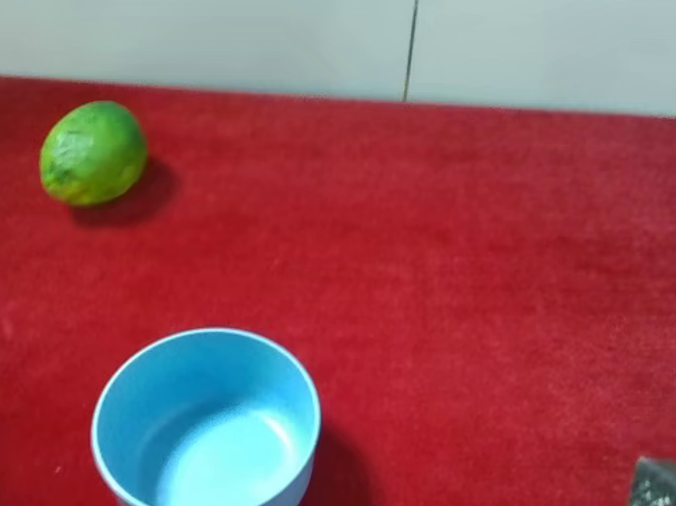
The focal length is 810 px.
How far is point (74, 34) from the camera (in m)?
0.706
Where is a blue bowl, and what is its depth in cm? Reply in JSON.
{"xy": [204, 437], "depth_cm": 46.3}
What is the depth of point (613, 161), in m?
0.630
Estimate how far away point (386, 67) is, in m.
0.690
